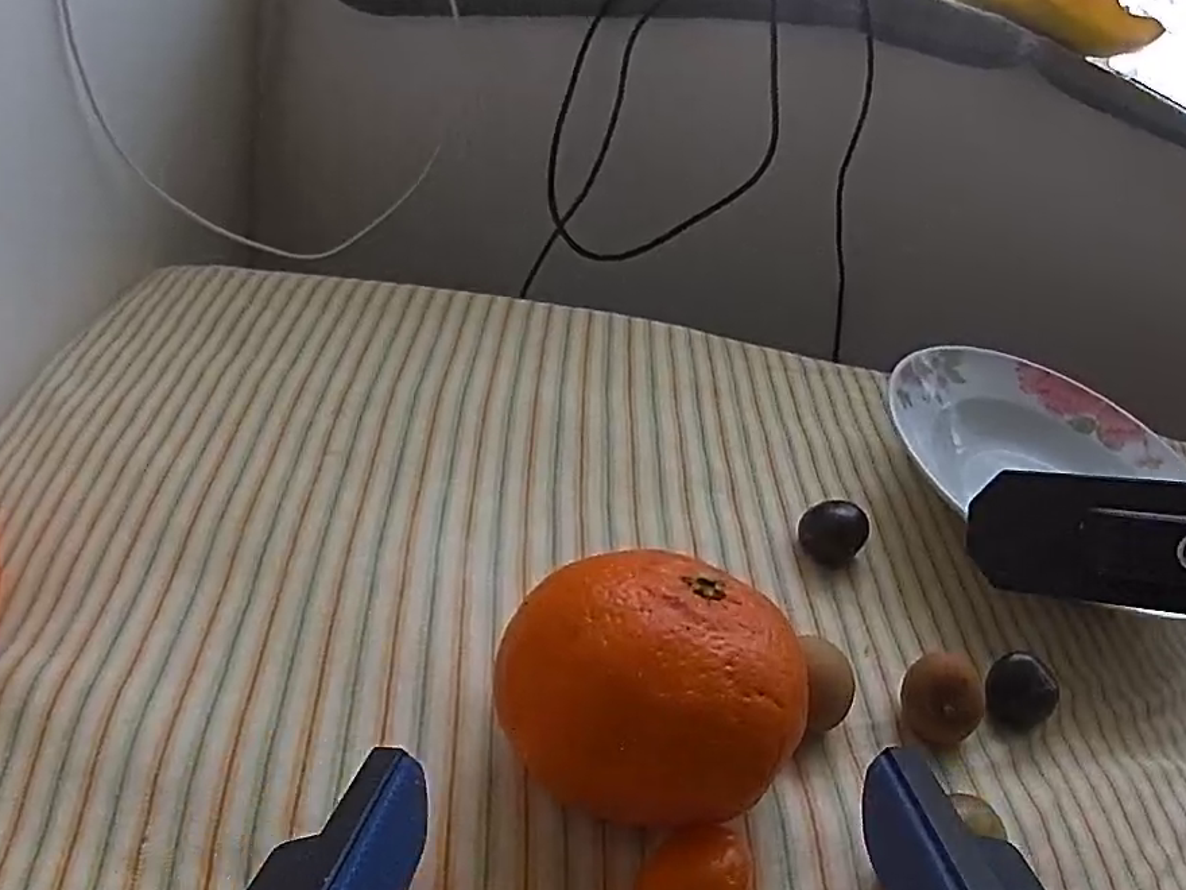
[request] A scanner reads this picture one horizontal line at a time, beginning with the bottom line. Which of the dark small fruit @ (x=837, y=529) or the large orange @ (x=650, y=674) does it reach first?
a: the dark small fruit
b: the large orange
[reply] b
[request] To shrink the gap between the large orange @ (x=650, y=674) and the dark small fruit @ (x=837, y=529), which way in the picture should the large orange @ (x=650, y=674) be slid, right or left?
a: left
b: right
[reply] b
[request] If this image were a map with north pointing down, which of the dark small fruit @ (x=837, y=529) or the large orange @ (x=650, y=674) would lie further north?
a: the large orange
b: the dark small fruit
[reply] a
